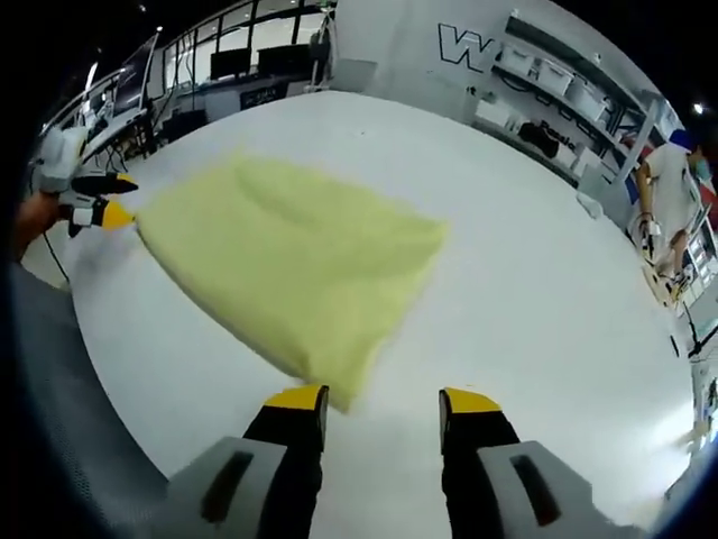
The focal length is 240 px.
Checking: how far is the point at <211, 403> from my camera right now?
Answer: 11.7 centimetres.
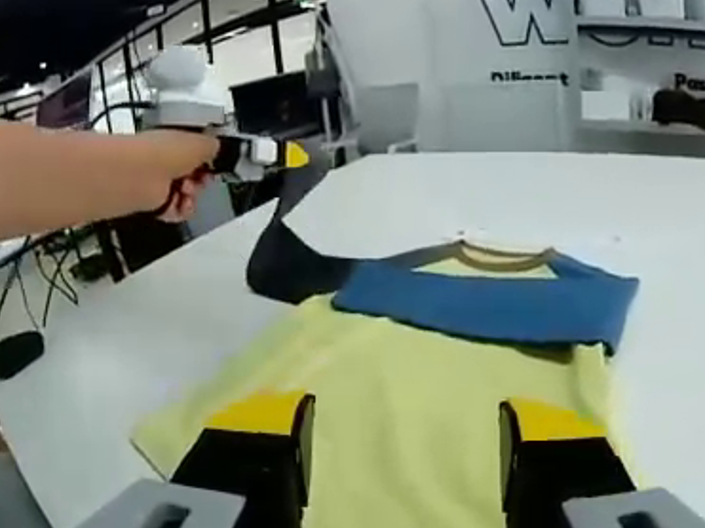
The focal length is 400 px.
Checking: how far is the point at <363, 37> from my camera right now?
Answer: 239.0 centimetres.
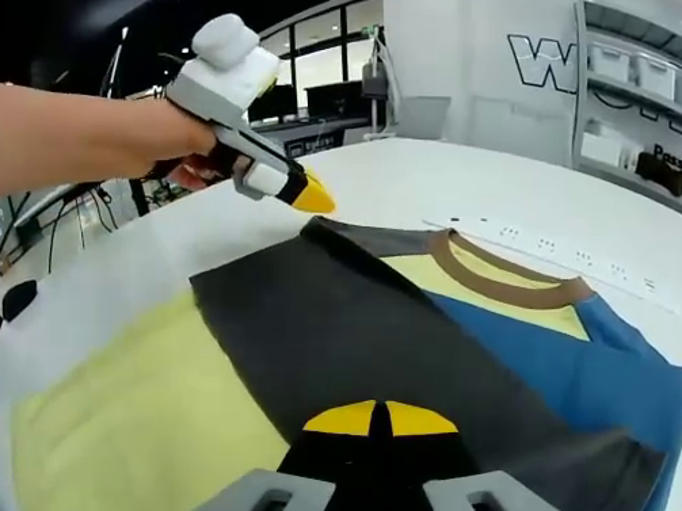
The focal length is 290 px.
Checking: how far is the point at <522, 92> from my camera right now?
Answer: 167.8 centimetres.
